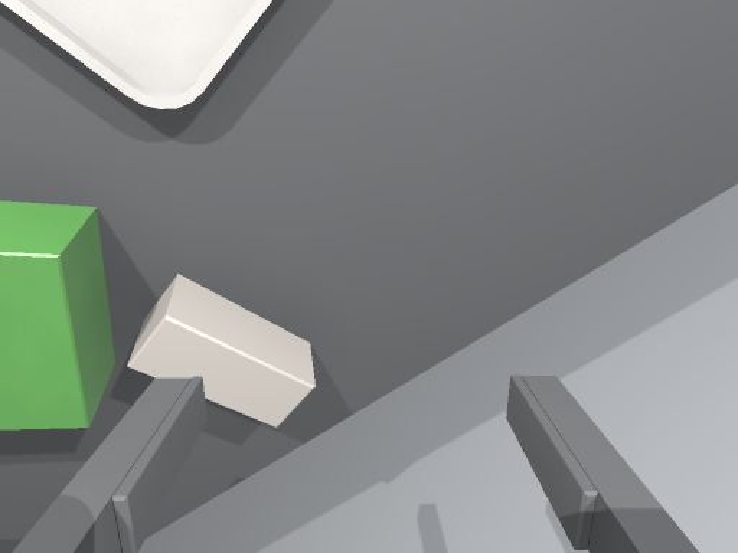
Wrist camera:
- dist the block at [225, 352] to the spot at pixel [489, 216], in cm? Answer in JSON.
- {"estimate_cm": 14.1}
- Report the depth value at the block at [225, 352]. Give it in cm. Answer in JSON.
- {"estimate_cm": 20.9}
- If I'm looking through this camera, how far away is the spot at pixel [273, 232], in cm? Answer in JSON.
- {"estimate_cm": 22.3}
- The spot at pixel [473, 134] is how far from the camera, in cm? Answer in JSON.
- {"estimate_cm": 21.6}
